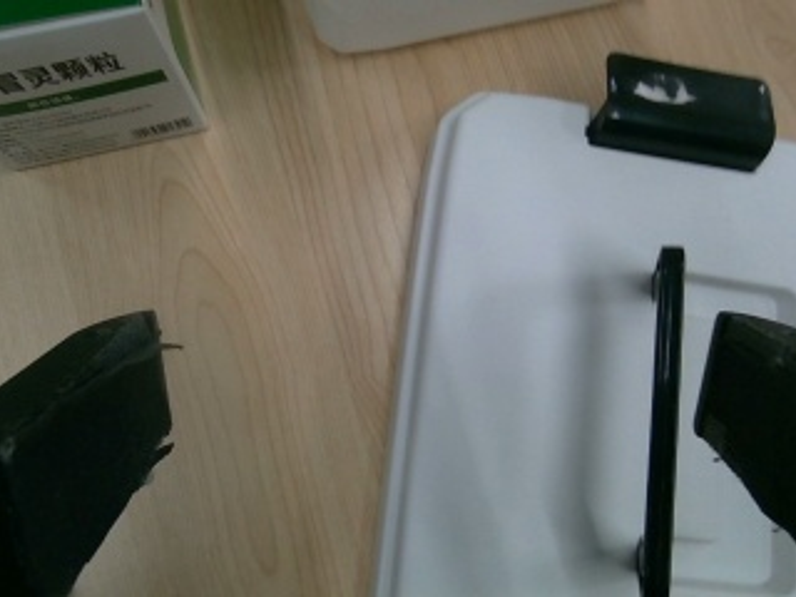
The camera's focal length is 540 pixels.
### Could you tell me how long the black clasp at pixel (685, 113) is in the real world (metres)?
It's 0.065 m long.

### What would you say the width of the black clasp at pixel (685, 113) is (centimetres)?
That'd be about 3.4 cm.

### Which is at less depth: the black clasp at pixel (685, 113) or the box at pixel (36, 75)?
The box, by the look of it.

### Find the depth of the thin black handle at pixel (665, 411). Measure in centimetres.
About 15.3 cm from the camera.

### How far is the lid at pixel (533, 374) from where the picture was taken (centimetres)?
The depth is 18.9 cm.

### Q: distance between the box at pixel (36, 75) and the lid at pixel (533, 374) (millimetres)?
Looks like 182 mm.

